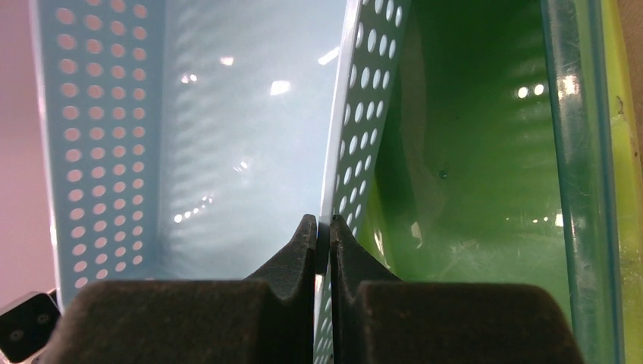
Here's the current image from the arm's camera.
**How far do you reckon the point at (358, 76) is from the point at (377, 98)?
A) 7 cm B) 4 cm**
B

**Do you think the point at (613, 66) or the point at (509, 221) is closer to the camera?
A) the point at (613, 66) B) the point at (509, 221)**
A

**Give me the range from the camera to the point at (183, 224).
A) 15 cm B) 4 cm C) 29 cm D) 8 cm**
C

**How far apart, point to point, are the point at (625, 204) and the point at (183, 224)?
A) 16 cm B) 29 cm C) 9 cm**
B

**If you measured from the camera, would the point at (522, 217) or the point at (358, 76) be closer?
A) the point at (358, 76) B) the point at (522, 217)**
A

